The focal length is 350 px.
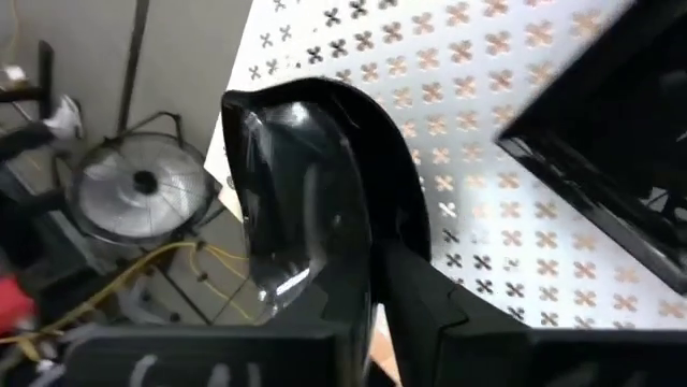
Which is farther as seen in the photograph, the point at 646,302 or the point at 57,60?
the point at 57,60

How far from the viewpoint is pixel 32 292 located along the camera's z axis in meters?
1.410

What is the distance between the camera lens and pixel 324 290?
7.1cm

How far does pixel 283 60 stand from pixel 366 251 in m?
0.091

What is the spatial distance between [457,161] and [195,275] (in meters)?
2.243

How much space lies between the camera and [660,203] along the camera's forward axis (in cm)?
8.5

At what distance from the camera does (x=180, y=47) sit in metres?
1.558

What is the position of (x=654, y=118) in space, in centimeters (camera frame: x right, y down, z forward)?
(7.2, -1.8, 8.0)

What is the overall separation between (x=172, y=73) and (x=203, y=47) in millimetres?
270

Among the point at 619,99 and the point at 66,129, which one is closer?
the point at 619,99

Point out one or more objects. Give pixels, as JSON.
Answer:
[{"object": "glossy leaf-like plate", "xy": [306, 194]}]

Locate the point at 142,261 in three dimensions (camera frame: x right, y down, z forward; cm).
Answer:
(-122.8, 39.4, 208.3)

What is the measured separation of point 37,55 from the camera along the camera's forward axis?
215.5 centimetres

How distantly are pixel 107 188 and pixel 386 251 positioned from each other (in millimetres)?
1640

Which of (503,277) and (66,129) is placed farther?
(66,129)

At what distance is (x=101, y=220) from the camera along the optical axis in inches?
53.07

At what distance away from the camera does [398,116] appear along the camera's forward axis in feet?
0.435

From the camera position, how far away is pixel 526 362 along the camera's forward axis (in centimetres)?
3.7
